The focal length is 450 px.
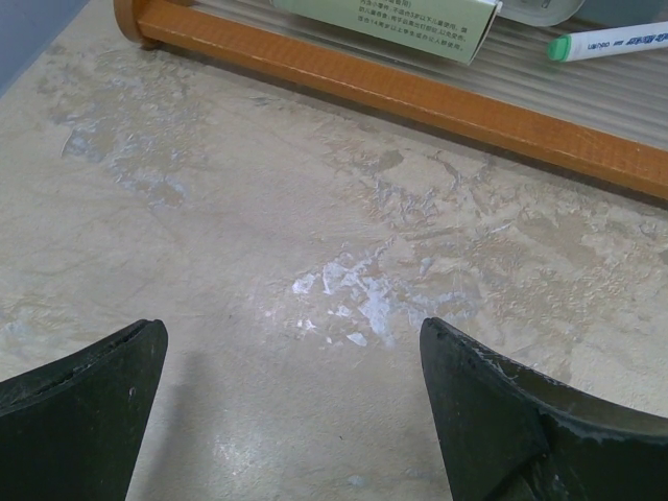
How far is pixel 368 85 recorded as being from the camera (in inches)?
8.60

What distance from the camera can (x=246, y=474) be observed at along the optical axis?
159 mm

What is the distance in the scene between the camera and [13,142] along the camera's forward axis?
218 mm

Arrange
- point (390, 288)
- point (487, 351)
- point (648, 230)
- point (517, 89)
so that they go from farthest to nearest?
point (517, 89) → point (648, 230) → point (390, 288) → point (487, 351)

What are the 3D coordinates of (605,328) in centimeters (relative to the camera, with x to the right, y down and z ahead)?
(11.6, 3.3, 19.5)

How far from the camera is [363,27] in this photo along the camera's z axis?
229mm

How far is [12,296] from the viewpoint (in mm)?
182

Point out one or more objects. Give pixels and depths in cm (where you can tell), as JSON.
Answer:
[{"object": "green-capped marker pen", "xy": [638, 34], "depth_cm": 24.0}, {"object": "pale box", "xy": [386, 16]}]

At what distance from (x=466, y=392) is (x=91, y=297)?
156mm

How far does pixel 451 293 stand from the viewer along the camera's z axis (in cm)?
19.8

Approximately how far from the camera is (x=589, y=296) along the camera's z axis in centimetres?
20.2

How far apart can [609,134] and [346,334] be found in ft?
0.506

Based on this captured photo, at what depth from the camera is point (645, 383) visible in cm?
18.6

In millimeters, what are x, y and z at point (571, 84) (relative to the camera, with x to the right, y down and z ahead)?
(127, -89, 246)

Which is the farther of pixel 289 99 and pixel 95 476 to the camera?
pixel 289 99

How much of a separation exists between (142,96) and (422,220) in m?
0.161

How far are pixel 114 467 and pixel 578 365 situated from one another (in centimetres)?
17.4

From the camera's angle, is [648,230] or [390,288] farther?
[648,230]
